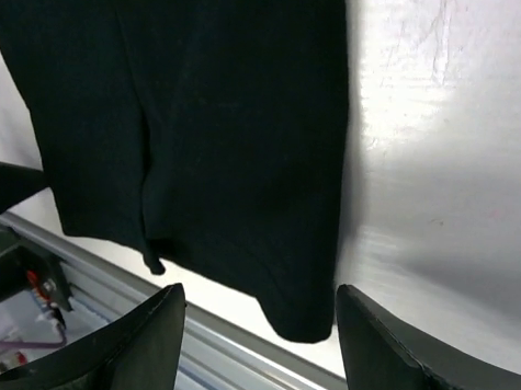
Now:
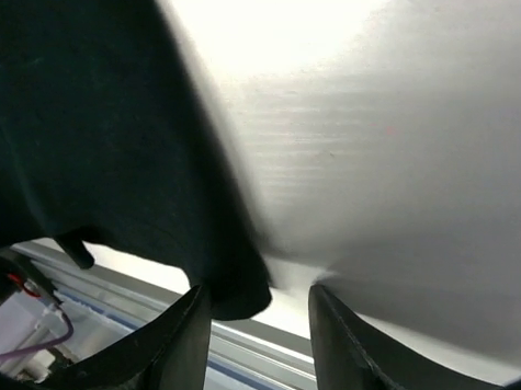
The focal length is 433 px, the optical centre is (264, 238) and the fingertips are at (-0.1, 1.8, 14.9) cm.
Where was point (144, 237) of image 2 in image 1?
[226, 257]
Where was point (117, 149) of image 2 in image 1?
[268, 180]
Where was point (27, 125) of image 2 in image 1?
[195, 145]
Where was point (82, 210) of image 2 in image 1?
[184, 223]
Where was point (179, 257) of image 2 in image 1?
[257, 284]
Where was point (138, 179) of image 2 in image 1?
[263, 207]
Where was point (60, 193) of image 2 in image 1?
[183, 202]
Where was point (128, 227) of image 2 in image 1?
[215, 246]
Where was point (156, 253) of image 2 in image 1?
[230, 276]
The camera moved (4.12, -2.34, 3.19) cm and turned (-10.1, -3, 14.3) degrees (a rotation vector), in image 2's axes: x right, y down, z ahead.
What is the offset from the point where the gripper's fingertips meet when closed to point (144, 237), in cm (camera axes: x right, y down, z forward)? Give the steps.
In image 1: (226, 257)
Lens distortion: small
Without the rotation = (226, 257) rotated by (10.1, 3, -14.3) degrees = (245, 187)
Shift in x = 245 - 144 = 101 px
Pixels from centre = 245 - 264 = -19 px
Depth = (focal length * move right - pixels from centre * move ahead) / shift = (433 * 4.12 - (-19) * 3.19) / 101 = (1783.96 - (-60.61)) / 101 = 1844.57 / 101 = 18.3 cm
Right of the camera = (x - centre x) * depth / focal length = (144 - 264) * 18.3 / 433 = -5.1 cm
Down from the camera = (y - centre y) * depth / focal length = (237 - 238) * 18.3 / 433 = 0.0 cm
Offset = (right, down, depth) - fingertips = (-5.1, 0.0, 18.3) - (-0.1, 1.8, 14.9) = (-5.0, -1.8, 3.4) cm
Between the fingers? no
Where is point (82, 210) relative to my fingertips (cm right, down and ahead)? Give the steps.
In image 1: (184, 223)
Lens distortion: small
Without the rotation = (184, 223) rotated by (10.1, 3, -14.3) degrees = (195, 164)
Shift in x = 195 - 82 = 113 px
Pixels from centre = 195 - 264 = -69 px
Depth = (focal length * move right - pixels from centre * move ahead) / shift = (433 * 4.12 - (-69) * 3.19) / 113 = (1783.96 - (-220.11)) / 113 = 2004.07 / 113 = 17.7 cm
Right of the camera = (x - centre x) * depth / focal length = (82 - 264) * 17.7 / 433 = -7.4 cm
Down from the camera = (y - centre y) * depth / focal length = (210 - 238) * 17.7 / 433 = -1.1 cm
Offset = (right, down, depth) - fingertips = (-7.4, -1.1, 17.7) - (-0.1, 1.8, 14.9) = (-7.3, -2.9, 2.8) cm
Between the fingers? no
